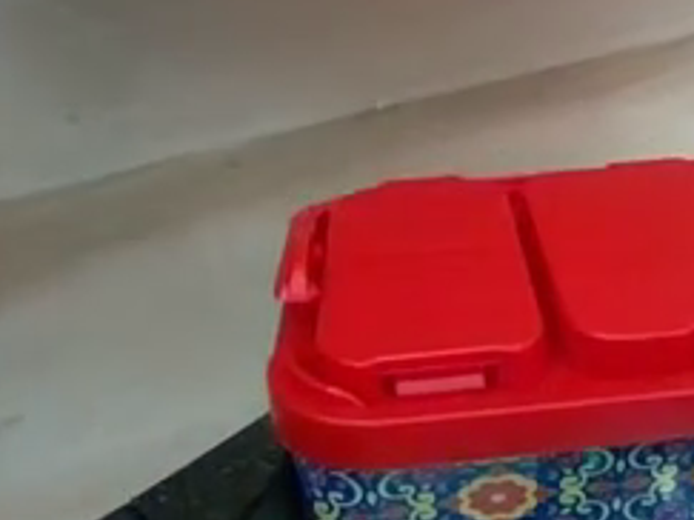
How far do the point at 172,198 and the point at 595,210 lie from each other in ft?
0.23

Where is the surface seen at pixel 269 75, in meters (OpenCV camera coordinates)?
(-0.010, -0.027, 0.138)

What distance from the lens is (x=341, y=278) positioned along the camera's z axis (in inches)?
3.62

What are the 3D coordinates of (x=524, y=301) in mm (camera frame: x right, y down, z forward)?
(16, 4, 84)

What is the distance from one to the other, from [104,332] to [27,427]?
22 mm

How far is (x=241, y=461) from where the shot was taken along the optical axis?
8.7cm

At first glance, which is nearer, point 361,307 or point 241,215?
point 361,307

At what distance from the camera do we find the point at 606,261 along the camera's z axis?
0.09 meters

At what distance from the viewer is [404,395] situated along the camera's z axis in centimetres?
8.0

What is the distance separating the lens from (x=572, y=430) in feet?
0.25

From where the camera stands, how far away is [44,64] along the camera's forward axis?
0.449ft

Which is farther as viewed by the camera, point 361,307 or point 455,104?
point 455,104

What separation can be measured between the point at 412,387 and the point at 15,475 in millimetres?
108

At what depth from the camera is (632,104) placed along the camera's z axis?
0.460ft

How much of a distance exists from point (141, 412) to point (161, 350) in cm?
1.2

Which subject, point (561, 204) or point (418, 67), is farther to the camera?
point (418, 67)

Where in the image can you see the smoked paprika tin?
(618, 450)

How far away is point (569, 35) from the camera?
5.34 inches
